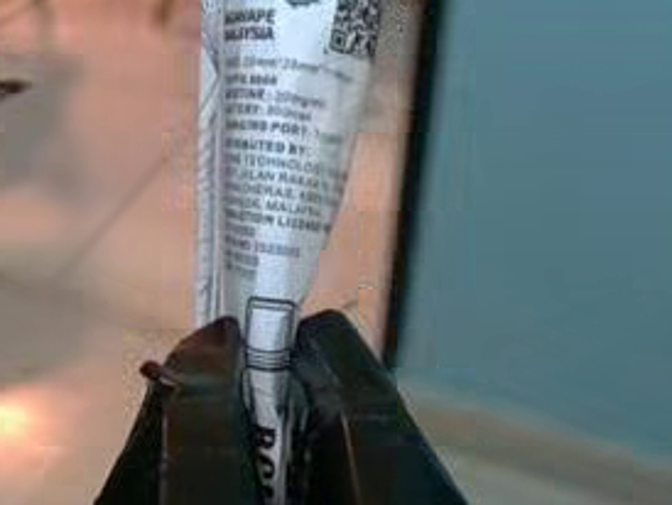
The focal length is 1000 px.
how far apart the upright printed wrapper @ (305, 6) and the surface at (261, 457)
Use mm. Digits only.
42
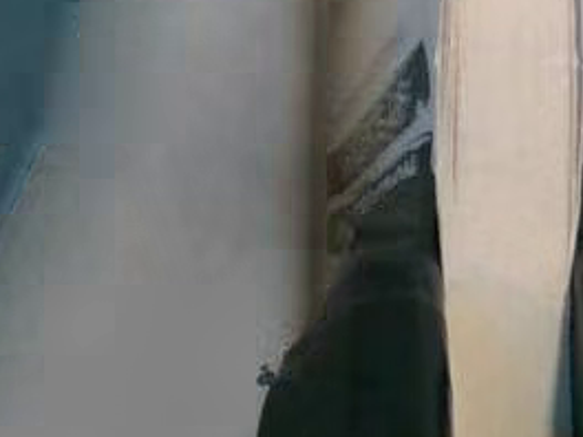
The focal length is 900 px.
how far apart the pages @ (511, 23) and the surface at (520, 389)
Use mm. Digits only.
35
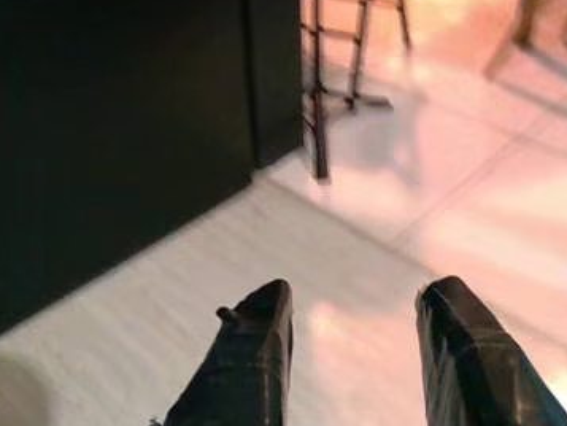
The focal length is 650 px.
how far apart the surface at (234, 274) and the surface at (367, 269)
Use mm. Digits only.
241
